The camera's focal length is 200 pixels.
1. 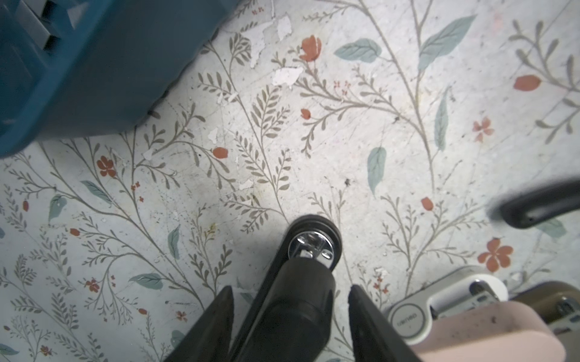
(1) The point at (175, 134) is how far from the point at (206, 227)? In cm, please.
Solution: approx. 6.4 cm
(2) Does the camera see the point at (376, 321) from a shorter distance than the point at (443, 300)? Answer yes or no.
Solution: yes
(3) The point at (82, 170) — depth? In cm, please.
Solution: approx. 15.8 cm
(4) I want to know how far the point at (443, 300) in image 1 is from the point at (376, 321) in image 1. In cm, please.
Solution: approx. 8.1 cm
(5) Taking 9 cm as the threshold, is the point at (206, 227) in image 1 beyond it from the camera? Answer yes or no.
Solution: yes
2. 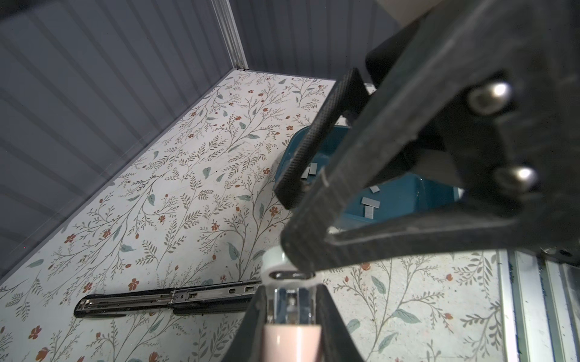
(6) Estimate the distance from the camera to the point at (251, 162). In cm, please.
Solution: approx. 43.6 cm
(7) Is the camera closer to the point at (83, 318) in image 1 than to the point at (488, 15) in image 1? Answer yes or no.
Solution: no
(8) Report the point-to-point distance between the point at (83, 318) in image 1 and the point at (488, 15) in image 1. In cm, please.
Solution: approx. 36.1 cm
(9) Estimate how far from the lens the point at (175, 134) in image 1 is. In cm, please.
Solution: approx. 13.8 cm
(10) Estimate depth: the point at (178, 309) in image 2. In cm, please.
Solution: approx. 27.6 cm
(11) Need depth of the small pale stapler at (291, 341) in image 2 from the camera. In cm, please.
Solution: approx. 6.2 cm
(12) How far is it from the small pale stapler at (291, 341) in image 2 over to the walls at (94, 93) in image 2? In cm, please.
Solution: approx. 60.4 cm
